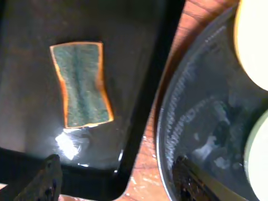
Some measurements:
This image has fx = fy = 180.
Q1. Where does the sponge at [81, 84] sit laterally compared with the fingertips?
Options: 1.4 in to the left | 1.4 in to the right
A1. 1.4 in to the left

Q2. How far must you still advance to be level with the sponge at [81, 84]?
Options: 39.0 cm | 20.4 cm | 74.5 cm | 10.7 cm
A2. 10.7 cm

